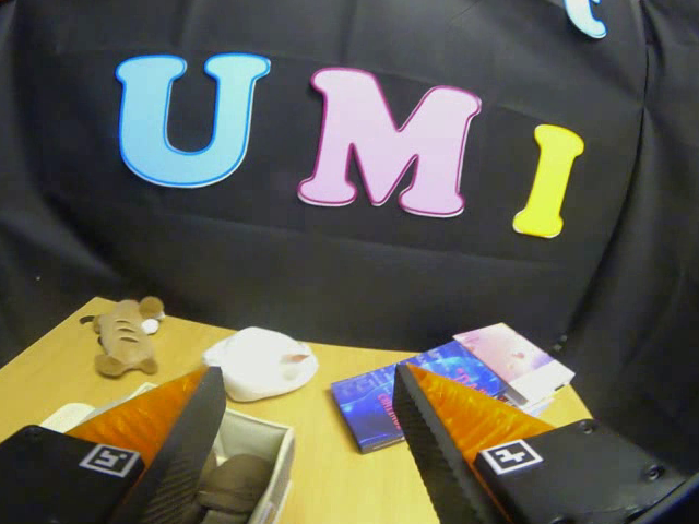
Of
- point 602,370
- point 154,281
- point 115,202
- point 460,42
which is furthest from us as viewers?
point 602,370

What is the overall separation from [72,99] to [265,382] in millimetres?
815

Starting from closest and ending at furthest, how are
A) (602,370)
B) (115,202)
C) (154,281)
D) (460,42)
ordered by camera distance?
(460,42) → (115,202) → (154,281) → (602,370)

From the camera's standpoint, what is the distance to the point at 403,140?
67.9 centimetres

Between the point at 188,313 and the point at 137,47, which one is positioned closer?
the point at 137,47

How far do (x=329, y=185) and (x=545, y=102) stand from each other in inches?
22.42

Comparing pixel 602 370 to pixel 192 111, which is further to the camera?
pixel 602 370

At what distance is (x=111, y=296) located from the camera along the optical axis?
31.50 inches

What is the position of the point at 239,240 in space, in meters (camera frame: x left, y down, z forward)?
(0.235, -0.050, 0.744)

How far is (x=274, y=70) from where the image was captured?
592 millimetres

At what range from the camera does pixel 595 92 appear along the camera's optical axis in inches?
26.40

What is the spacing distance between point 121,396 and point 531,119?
41.88 inches

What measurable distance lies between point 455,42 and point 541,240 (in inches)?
23.12

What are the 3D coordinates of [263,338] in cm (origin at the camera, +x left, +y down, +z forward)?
(13.7, 14.7, 56.4)

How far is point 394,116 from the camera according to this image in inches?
25.97

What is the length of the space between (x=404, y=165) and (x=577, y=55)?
60.8cm

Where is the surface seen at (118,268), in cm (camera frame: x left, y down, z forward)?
(58.2, 3.1, 77.6)

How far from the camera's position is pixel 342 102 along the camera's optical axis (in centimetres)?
63.2

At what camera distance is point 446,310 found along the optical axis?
88.5 cm

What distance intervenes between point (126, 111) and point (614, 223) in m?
1.329

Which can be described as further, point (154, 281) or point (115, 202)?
point (154, 281)

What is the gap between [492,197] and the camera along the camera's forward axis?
76.3cm

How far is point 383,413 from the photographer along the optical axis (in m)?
0.526
